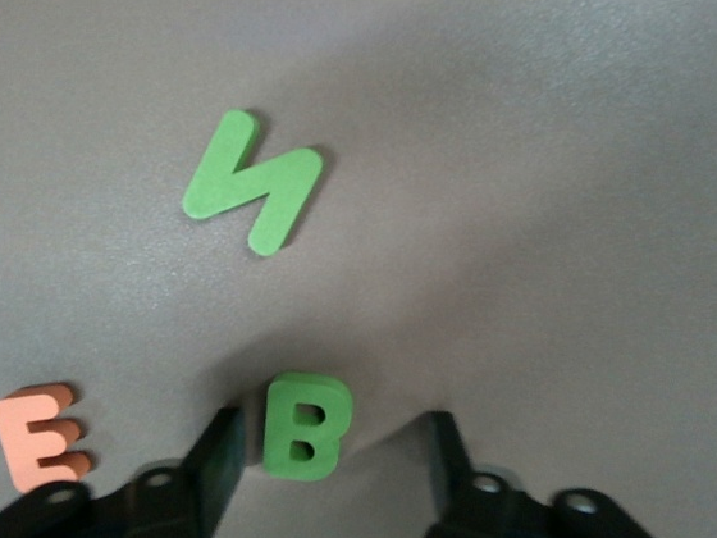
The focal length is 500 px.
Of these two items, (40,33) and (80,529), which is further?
(40,33)

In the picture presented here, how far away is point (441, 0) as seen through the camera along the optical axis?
13.0 cm

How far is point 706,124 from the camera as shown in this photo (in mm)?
134

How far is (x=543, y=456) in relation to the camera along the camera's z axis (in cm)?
15.5

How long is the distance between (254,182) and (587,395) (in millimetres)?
117

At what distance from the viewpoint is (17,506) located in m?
0.10

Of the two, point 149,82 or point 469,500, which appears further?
point 149,82

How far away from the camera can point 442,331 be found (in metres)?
0.15

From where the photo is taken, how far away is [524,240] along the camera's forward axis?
5.59 inches

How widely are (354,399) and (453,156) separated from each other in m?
0.08

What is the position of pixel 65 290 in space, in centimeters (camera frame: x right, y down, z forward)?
(-8.8, 0.6, 14.9)

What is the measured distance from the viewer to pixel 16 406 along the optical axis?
0.15 meters

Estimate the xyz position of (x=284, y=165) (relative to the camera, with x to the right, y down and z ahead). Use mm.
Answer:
(-20, -28, 133)

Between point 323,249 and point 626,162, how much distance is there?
3.51 inches

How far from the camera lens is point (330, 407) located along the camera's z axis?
0.476 feet

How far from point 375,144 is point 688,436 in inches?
5.17

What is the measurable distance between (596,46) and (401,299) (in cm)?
8.8

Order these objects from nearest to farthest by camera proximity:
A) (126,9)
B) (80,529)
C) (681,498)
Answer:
(80,529), (126,9), (681,498)

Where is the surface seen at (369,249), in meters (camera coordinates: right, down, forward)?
(0.003, -0.006, 0.144)

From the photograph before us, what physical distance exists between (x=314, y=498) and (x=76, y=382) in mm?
83

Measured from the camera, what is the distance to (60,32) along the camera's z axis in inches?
5.32

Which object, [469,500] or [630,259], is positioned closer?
[469,500]

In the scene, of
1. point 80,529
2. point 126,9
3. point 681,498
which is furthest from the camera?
point 681,498
